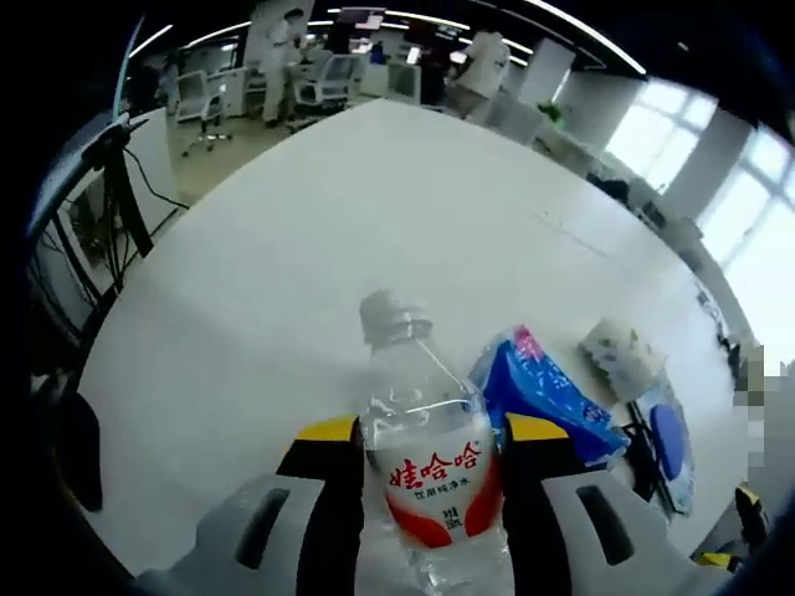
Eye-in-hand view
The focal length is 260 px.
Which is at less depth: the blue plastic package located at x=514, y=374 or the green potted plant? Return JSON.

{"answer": "blue plastic package"}

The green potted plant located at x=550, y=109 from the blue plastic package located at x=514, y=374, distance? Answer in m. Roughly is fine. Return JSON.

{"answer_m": 3.71}

